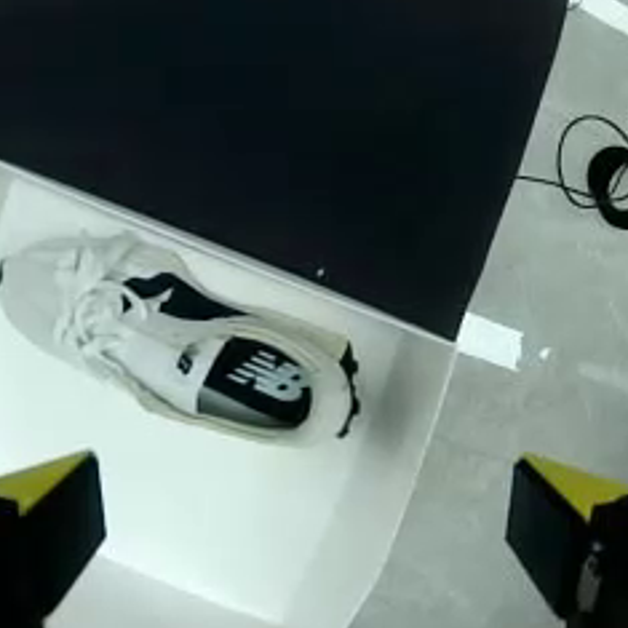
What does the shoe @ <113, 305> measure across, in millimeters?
88 millimeters
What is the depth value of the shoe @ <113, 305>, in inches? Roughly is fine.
15 inches
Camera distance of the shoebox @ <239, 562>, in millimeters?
442 millimeters
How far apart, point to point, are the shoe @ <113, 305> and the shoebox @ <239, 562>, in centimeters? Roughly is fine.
25 centimeters
